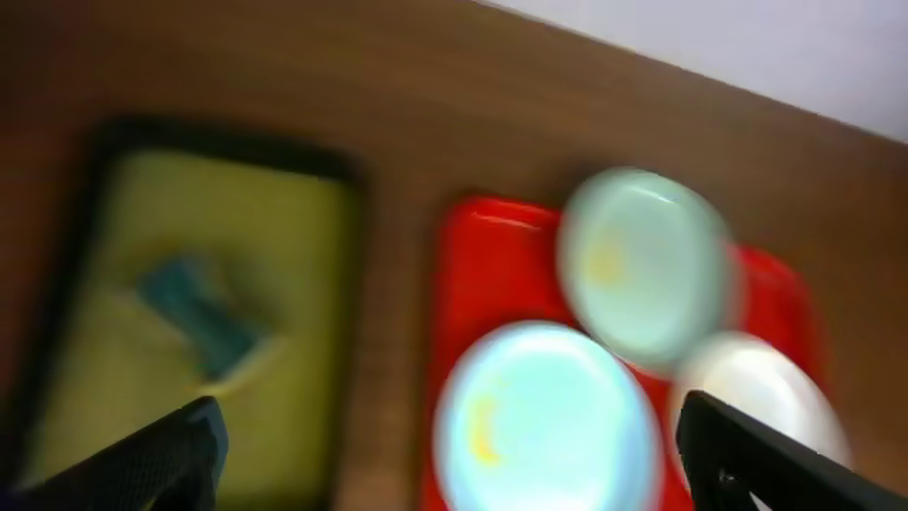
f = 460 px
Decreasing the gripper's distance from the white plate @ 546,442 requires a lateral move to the right.
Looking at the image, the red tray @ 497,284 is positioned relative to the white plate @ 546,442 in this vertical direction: up.
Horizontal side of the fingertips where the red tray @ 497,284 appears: right
